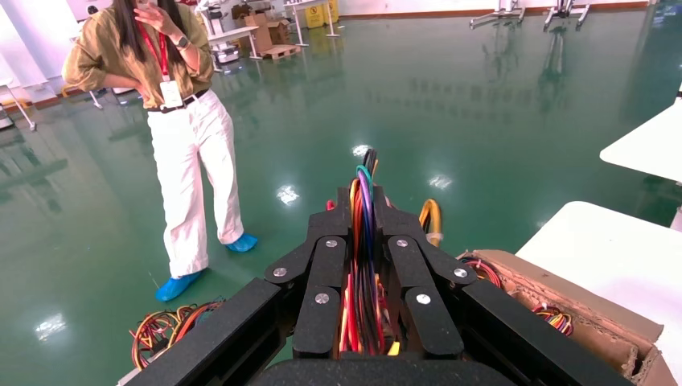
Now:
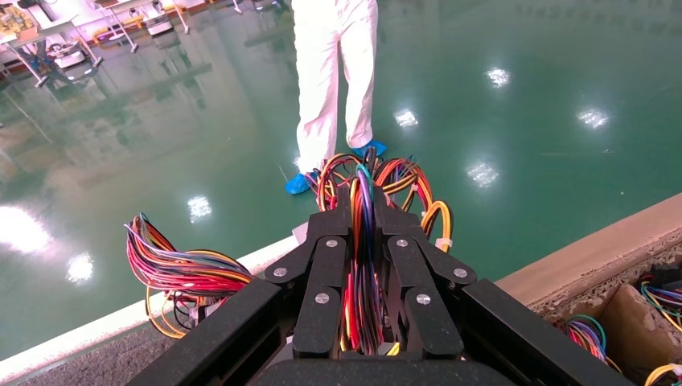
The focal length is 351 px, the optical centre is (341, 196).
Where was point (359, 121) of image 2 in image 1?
[228, 218]
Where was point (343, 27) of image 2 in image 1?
[200, 141]
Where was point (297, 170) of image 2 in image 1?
[169, 275]
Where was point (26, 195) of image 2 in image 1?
out of view
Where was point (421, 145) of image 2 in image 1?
[289, 232]
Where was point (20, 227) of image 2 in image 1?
out of view
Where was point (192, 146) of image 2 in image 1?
[39, 260]
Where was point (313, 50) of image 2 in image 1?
[173, 160]
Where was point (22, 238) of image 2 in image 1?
out of view
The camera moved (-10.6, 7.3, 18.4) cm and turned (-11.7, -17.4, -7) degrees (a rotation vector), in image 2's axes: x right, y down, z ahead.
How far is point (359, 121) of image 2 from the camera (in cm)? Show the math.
Match in image 1: (228, 218)
Lens distortion: small
With the camera's turn undone = (228, 218) rotated by (11.7, 17.4, 7) degrees = (340, 139)
Disparity in x = 340 − 359 = -19 px
Pixels from centre = 340 − 341 = -1 px
Depth = (focal length × move right − pixels from centre × move ahead) ÷ disparity = (351 × (-10.6) − (-1) × 18.4) ÷ (-19) = (-3720.6 − (-18.4)) ÷ (-19) = -3702.2 ÷ (-19) = 194.9 cm
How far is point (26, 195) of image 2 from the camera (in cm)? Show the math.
Match in image 1: out of view, so can't triangulate
Estimated depth ≈ 267.1 cm
